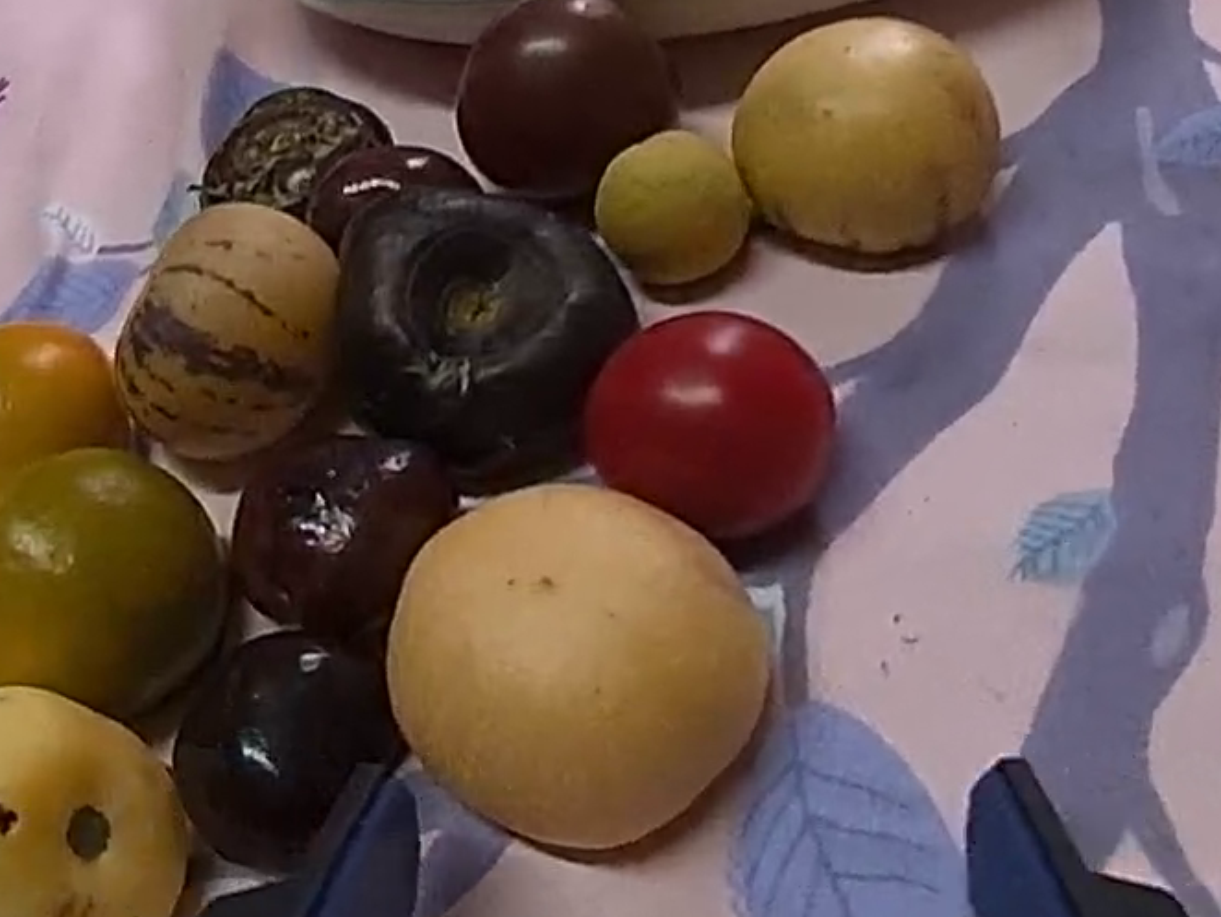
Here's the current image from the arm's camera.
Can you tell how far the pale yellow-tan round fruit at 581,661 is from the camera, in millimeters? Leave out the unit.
119
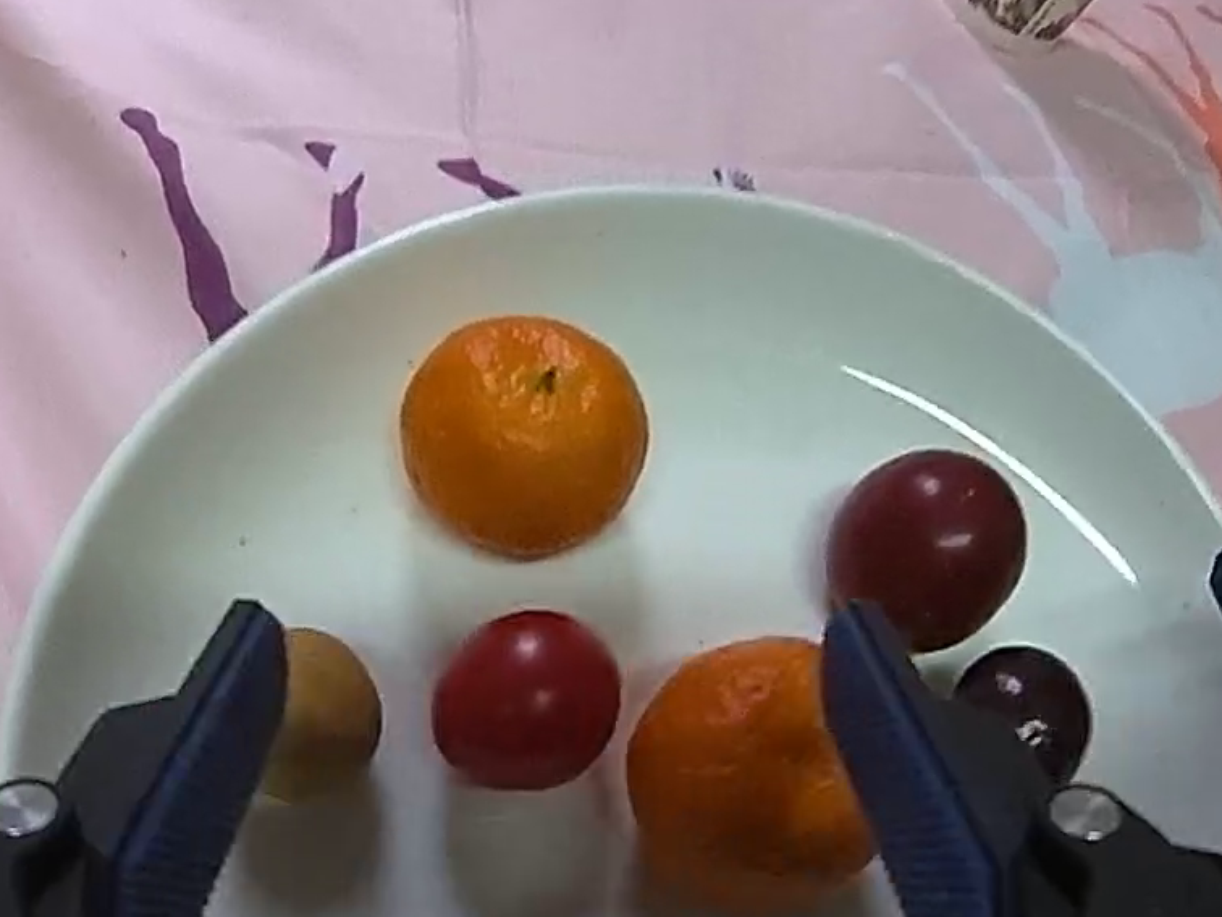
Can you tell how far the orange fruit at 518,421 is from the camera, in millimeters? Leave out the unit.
169
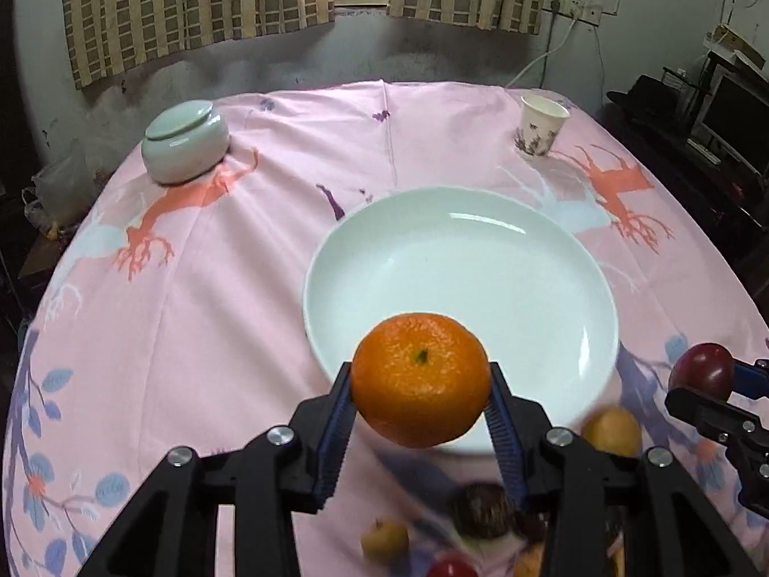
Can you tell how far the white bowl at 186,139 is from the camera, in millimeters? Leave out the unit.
353
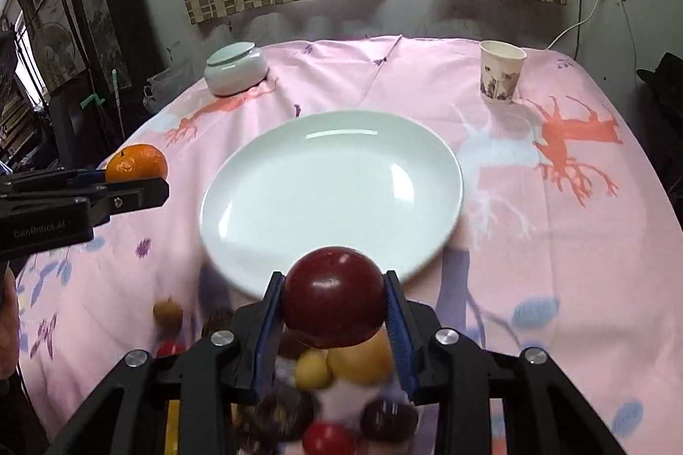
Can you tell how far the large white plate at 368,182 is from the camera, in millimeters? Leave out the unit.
311
